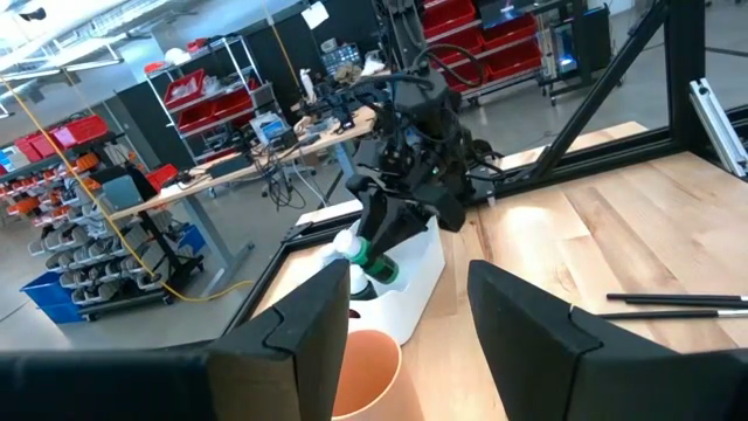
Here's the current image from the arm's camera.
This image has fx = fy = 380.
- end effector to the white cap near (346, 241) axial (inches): 13
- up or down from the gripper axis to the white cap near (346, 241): down
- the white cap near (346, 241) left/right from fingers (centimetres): left: 5
